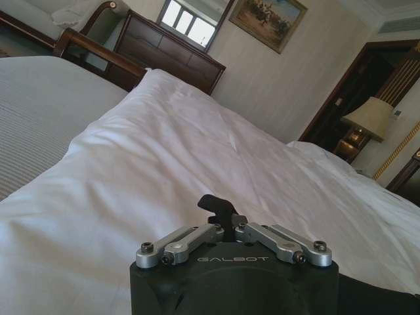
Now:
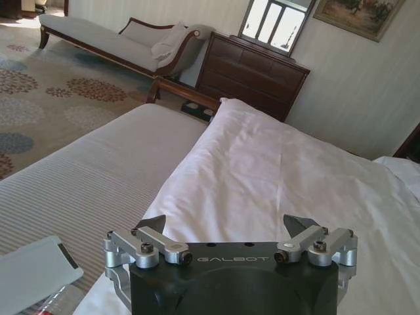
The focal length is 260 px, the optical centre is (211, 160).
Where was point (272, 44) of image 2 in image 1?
[190, 38]
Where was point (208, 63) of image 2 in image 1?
[123, 44]
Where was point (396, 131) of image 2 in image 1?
[290, 133]
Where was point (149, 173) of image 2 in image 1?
[65, 116]
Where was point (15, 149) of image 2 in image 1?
out of view
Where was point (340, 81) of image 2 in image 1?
[249, 84]
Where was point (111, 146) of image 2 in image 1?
[4, 78]
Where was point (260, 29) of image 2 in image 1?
[179, 20]
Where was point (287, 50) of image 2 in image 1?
[204, 47]
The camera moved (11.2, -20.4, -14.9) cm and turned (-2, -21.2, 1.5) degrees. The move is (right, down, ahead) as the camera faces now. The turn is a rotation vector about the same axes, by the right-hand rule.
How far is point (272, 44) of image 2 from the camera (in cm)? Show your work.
Same point in image 1: (190, 38)
Lens distortion: small
Without the rotation = (190, 38) rotated by (2, 21.2, -1.5) degrees = (285, 21)
Shift in y = 21 - 44 = -23 px
Pixels from centre = 21 - 160 = -139 px
Depth = (focal length * move down - pixels from centre * move ahead) / shift = (260 * (-20.4) - (-139) * (-14.9)) / (-23) = (-5304 - 2071.1) / (-23) = -7375.1 / (-23) = 320.7 cm
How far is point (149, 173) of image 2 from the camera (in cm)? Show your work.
Same point in image 1: (65, 116)
Lens distortion: small
Without the rotation = (65, 116) rotated by (2, 21.2, -1.5) degrees = (172, 115)
Shift in y = 115 - 173 = -58 px
Pixels from centre = 115 - 160 = -45 px
Depth = (focal length * move down - pixels from centre * move ahead) / shift = (260 * (-20.4) - (-45) * (-14.9)) / (-58) = (-5304 - 670.5) / (-58) = -5974.5 / (-58) = 103.0 cm
